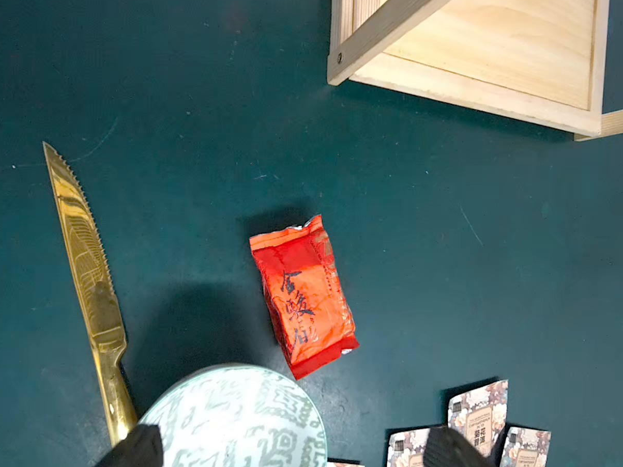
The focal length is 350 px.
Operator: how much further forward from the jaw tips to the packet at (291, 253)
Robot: 0.146 m in the pointing direction.
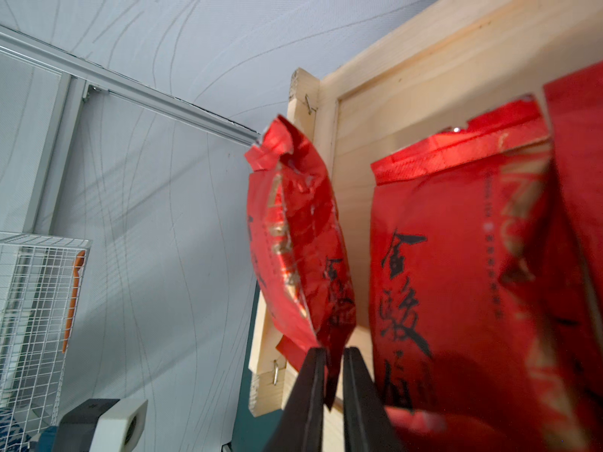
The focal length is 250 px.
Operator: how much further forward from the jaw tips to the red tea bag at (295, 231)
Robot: 0.009 m in the pointing direction.
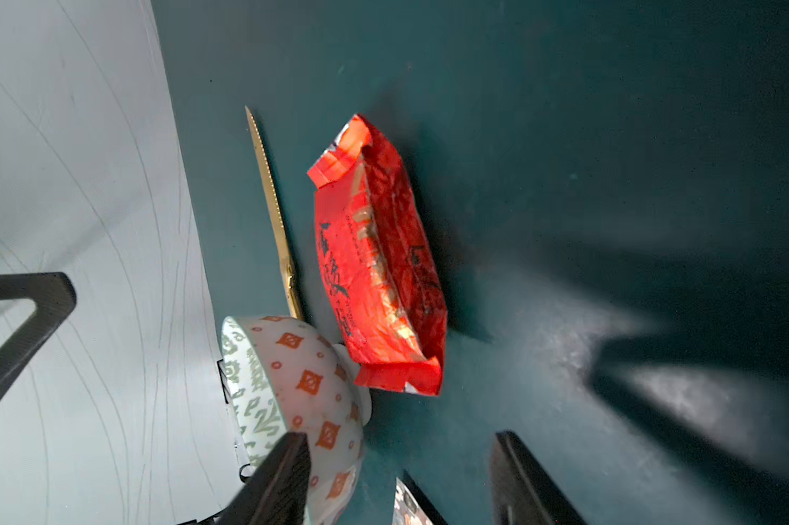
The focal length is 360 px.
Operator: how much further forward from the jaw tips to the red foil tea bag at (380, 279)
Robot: 0.044 m in the pointing direction.
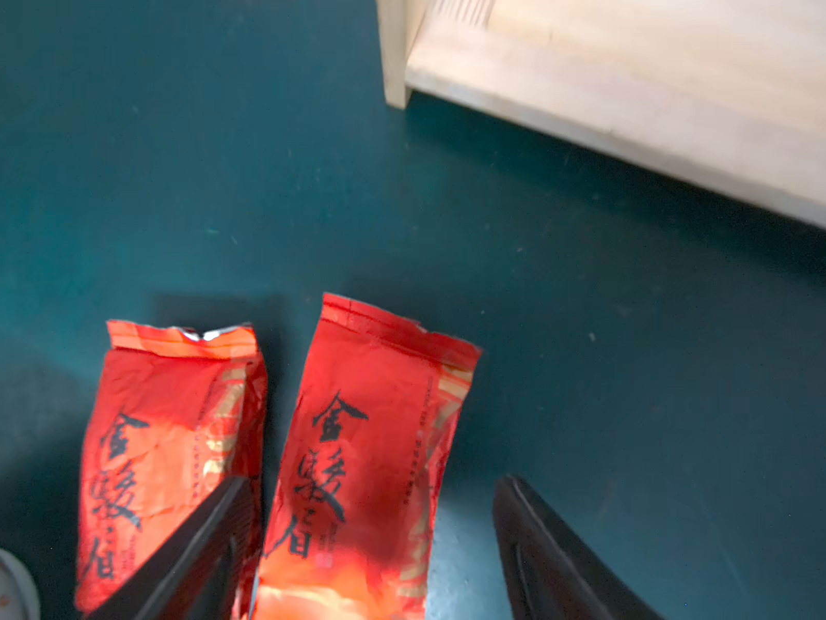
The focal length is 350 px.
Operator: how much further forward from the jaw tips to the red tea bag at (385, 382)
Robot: 0.026 m in the pointing direction.
